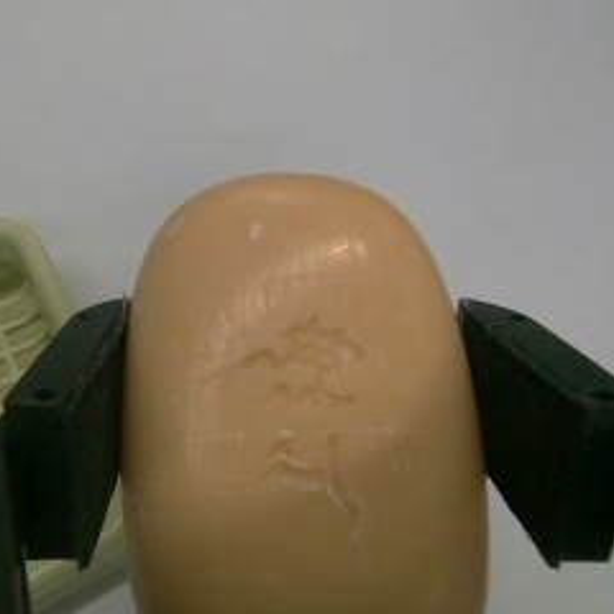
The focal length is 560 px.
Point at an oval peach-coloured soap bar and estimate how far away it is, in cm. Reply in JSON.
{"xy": [305, 507], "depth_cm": 7.2}
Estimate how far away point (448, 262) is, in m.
0.24
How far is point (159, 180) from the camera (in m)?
0.25
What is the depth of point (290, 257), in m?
0.08
